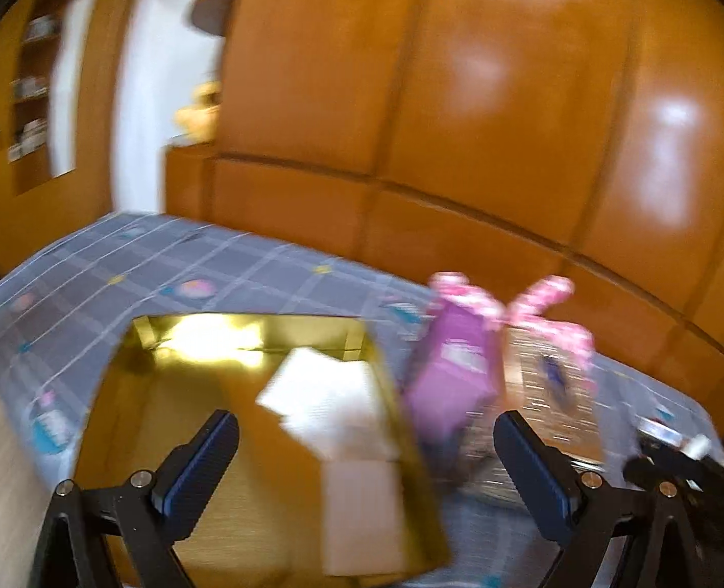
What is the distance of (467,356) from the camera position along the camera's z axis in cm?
26.4

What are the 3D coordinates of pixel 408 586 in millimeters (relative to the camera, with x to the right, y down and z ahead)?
(35, 224, 160)

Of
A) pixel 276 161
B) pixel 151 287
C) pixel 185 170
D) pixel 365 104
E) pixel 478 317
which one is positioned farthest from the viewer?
pixel 185 170

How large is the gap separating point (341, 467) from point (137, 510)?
0.203 metres

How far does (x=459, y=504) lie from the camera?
231 millimetres

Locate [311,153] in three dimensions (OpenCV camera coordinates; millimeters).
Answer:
(-98, -273, 558)

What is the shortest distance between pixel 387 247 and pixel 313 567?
0.535 metres

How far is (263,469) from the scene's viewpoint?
23.4 centimetres

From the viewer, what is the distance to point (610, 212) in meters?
0.430

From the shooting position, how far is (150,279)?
1.439 ft

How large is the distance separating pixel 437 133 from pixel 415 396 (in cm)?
43.3

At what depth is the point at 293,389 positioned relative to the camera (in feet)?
1.005

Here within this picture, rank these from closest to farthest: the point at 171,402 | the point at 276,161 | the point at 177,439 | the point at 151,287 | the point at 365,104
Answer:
the point at 177,439 → the point at 171,402 → the point at 151,287 → the point at 365,104 → the point at 276,161

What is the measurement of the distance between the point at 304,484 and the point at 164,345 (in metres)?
0.237

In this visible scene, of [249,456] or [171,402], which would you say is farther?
[171,402]

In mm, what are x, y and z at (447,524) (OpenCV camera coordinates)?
(75, 201, 212)

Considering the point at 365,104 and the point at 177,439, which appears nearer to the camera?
the point at 177,439

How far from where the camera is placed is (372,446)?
0.261 meters

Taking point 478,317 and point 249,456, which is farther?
point 478,317

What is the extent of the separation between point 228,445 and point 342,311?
367 mm

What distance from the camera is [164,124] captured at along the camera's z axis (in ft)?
3.800

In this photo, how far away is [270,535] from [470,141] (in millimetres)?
590

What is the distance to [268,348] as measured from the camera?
1.171 feet
